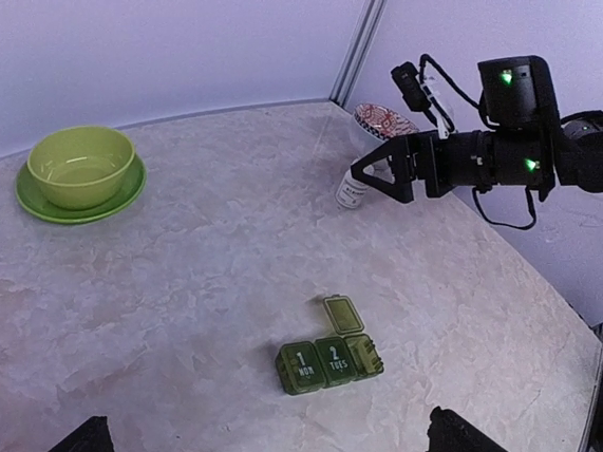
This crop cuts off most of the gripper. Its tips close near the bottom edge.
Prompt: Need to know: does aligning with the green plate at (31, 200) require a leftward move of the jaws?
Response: yes

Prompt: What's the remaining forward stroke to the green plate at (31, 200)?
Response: 25.9 cm

